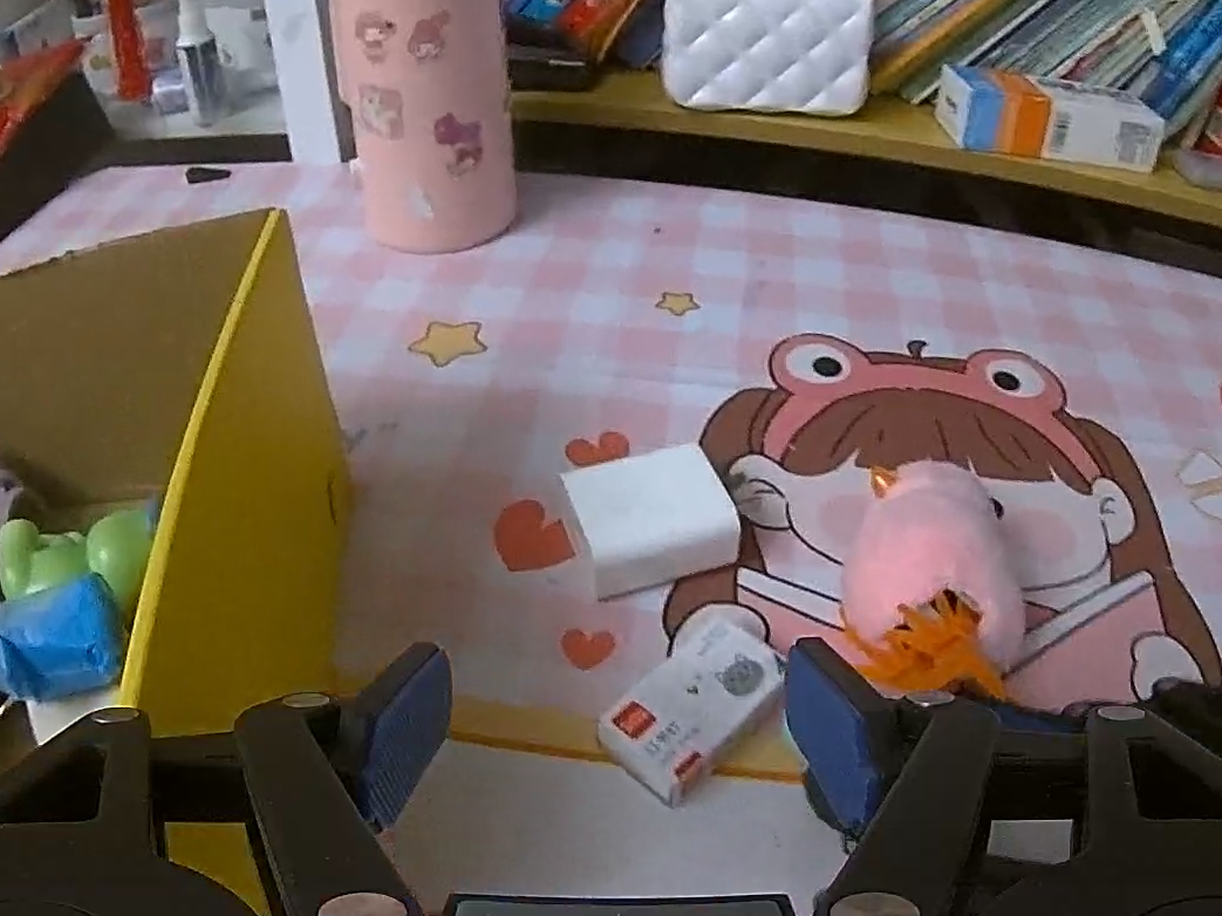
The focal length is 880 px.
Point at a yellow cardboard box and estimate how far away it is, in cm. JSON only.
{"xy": [122, 371], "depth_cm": 27.5}
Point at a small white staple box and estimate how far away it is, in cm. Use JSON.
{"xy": [714, 689], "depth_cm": 25.0}
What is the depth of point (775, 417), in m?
0.364
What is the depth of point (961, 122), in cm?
48.3
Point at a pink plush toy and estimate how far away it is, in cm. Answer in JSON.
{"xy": [928, 535], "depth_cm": 24.9}
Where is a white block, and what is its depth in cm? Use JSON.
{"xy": [649, 519], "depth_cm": 28.6}
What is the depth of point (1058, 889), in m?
0.059
